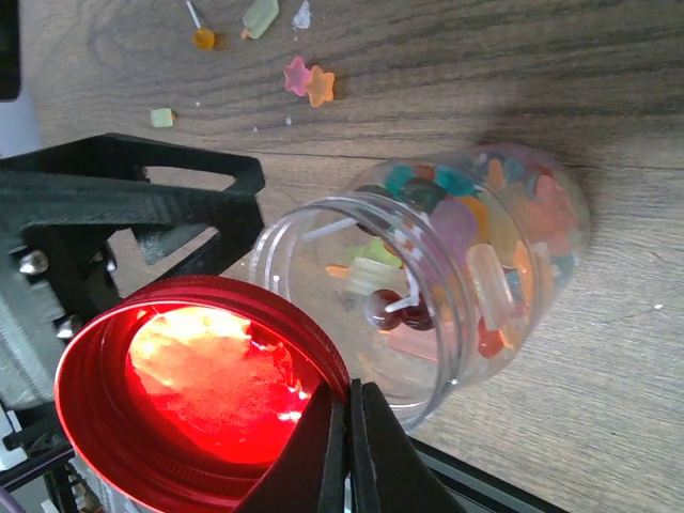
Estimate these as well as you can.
Of the surface at <344, 97> and the surface at <523, 171>, the one with the larger depth is the surface at <344, 97>.
The surface at <440, 210> and the surface at <344, 97> are 5.6 in apart.
The camera is separated from the surface at <79, 184> by 4.4 in.
